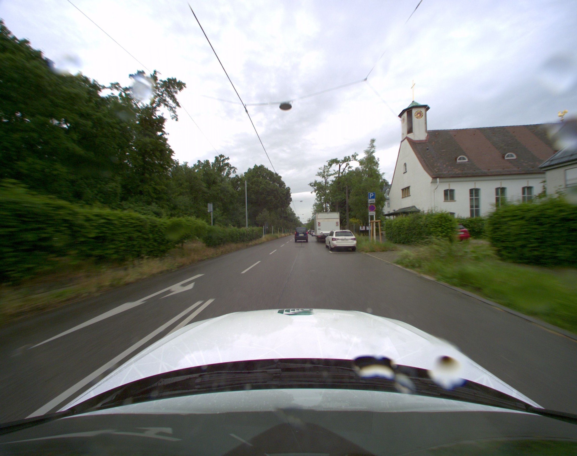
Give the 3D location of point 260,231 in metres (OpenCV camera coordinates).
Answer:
(-4.11, 0.61, 27.42)

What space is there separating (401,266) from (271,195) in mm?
45564

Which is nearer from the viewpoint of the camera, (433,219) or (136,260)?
(136,260)

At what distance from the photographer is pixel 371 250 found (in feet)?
43.8

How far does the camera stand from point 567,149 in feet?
51.1

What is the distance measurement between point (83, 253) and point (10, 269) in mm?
1525

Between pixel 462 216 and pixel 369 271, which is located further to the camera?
pixel 462 216

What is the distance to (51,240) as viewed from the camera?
201 inches

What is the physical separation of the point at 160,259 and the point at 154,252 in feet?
1.19

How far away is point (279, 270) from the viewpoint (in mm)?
8055

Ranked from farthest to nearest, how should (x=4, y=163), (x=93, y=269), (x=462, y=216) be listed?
(x=462, y=216)
(x=4, y=163)
(x=93, y=269)

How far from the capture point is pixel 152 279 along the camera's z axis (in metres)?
7.60

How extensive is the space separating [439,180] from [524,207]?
1725cm

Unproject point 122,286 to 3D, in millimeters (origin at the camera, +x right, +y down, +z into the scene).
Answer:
(-5105, 1772, 6504)

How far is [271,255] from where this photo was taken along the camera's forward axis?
12.9 m

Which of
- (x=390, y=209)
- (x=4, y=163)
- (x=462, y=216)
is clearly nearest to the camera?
(x=4, y=163)

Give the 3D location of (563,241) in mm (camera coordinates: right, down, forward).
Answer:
(8241, 445, 6578)

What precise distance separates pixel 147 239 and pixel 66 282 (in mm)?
3069

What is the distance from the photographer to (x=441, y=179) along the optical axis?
76.1 ft

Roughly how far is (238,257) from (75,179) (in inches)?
465

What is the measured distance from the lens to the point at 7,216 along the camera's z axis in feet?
14.3

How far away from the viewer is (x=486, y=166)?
23.8 metres
